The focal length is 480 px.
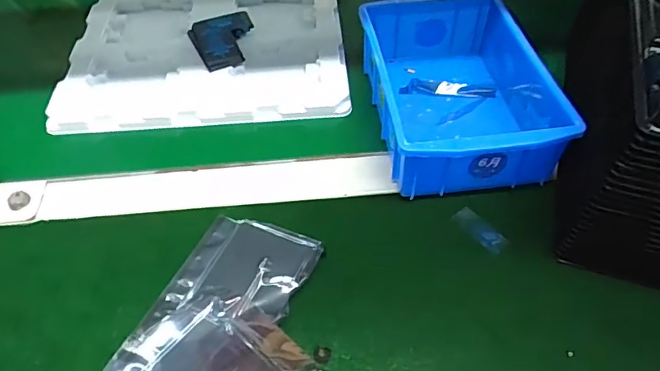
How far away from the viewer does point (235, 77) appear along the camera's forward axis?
1.584 feet

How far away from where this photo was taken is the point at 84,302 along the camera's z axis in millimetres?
334

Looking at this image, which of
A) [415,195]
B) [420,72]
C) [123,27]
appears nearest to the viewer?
[415,195]

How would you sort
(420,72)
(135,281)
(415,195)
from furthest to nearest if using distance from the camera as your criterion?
(420,72)
(415,195)
(135,281)

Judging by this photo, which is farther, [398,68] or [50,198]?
[398,68]

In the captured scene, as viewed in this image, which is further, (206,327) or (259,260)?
(259,260)

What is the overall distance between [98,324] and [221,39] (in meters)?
0.301

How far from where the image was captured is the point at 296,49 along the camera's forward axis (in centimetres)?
50.7

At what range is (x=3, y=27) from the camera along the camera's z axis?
696 millimetres

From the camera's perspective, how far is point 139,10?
574 millimetres

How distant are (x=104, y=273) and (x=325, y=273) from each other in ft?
0.522

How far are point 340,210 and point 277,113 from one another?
0.125 m

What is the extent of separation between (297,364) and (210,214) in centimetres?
14.1

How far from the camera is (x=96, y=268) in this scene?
352mm

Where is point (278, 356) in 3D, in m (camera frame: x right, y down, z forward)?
(-0.032, 0.106, 0.300)

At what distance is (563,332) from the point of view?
309mm

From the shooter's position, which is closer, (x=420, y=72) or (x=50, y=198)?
(x=50, y=198)

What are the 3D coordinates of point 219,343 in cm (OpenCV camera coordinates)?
(-7.0, 10.0, 30.7)

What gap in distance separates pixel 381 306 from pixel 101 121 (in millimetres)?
307

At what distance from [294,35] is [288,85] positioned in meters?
0.082

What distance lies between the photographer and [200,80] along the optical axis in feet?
1.559

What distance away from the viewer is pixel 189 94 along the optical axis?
46.5cm

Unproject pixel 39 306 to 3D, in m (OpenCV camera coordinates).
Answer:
(-0.201, 0.084, 0.336)
